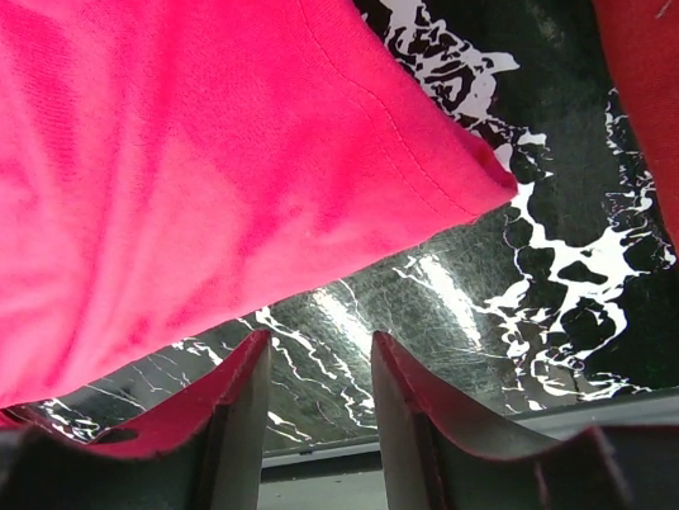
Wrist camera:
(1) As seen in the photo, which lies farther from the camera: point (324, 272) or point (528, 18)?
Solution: point (324, 272)
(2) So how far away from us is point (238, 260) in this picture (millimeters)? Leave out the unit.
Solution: 201
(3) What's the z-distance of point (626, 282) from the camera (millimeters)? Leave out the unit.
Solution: 183
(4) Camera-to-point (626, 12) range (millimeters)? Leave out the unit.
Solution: 110
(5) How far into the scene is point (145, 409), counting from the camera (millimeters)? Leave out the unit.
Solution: 314
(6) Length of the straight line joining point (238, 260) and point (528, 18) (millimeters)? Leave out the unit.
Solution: 131
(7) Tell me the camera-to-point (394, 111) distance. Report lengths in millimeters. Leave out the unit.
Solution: 133
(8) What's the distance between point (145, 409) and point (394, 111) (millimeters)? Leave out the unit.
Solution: 268
